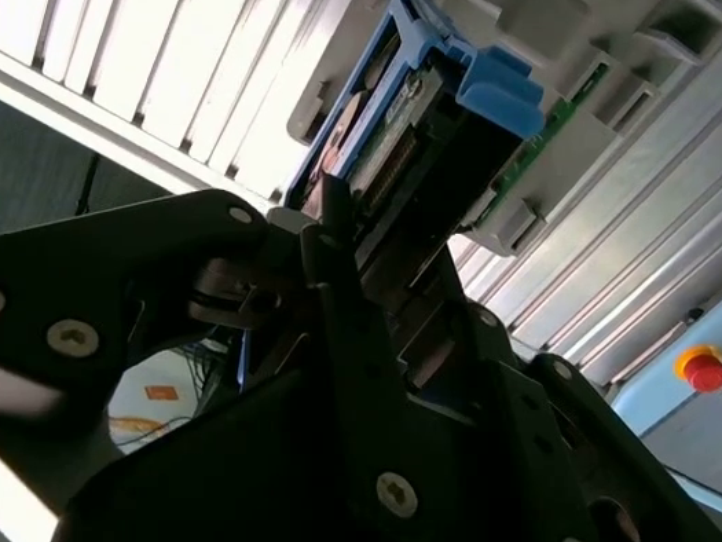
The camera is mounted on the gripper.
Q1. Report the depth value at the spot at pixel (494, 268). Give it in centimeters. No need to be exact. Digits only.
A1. 46

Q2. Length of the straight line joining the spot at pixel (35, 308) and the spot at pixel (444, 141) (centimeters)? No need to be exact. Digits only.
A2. 9

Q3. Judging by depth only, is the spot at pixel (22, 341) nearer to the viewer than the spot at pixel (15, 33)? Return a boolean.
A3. True

